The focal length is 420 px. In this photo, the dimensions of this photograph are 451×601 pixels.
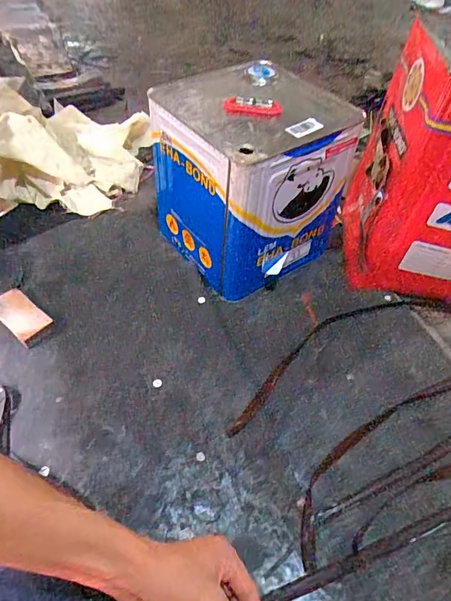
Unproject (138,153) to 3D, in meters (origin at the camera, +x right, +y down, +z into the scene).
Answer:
(-0.203, -0.345, 0.993)

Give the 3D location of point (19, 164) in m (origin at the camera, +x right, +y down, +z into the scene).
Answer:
(-0.384, -0.254, 0.791)

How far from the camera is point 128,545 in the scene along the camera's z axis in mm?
349

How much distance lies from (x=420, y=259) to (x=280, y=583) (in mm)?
490

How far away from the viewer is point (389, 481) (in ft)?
1.771

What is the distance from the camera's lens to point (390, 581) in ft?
1.543

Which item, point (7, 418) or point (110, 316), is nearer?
point (7, 418)

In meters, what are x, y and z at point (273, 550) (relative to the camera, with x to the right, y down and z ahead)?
(0.055, 0.287, 0.486)

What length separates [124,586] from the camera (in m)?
0.343

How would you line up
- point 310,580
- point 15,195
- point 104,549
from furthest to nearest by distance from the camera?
point 15,195 → point 310,580 → point 104,549

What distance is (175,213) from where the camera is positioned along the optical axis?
716mm

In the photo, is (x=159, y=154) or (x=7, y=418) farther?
(x=159, y=154)

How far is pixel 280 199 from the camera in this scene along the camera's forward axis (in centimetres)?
59.6

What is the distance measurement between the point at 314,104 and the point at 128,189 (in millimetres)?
437

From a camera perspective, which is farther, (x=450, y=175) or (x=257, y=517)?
(x=450, y=175)

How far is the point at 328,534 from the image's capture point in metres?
0.500

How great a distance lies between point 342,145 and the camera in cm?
60.1

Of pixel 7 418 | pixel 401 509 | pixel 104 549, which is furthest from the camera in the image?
pixel 7 418

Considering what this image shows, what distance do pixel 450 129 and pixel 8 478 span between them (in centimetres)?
60.5

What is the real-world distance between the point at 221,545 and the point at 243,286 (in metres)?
0.396

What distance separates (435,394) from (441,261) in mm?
204

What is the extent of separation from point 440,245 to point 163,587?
1.862 feet

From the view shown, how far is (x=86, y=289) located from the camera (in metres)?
0.708
